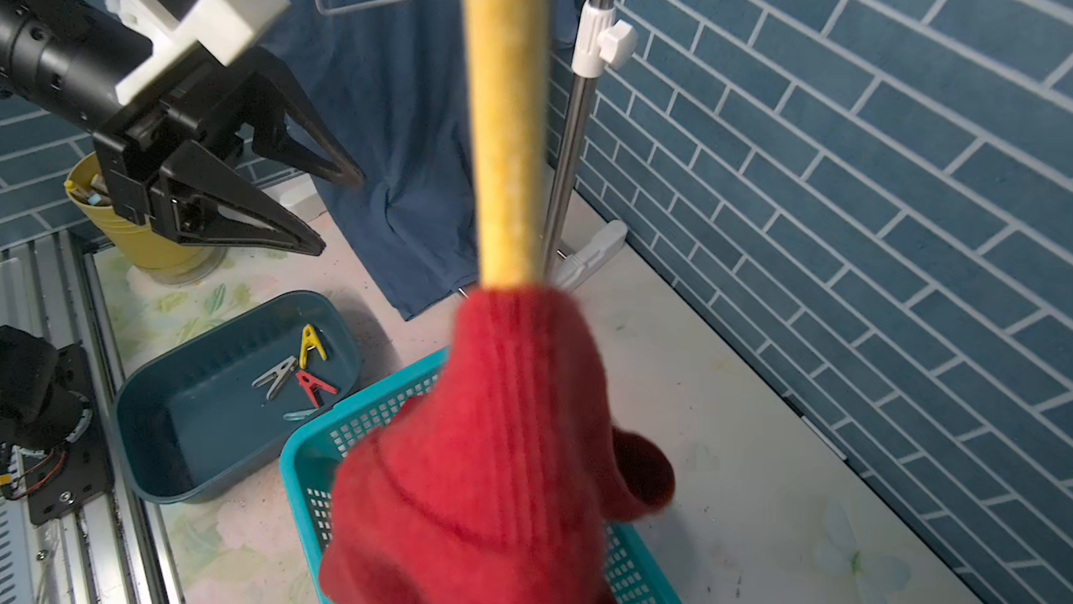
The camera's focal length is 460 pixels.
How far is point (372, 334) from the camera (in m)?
0.635
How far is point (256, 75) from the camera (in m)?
0.243
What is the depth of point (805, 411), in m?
0.634
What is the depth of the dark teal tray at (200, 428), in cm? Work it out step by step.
Physical span ≈ 17.0 cm
Opposite edges: (197, 337), (270, 459)
Apparent span = √((270 − 197)² + (459 − 337)²) = 142 px
Distance from the camera = focal length × physical span / apparent span = 460 × 17.0 / 142 = 55.1 cm
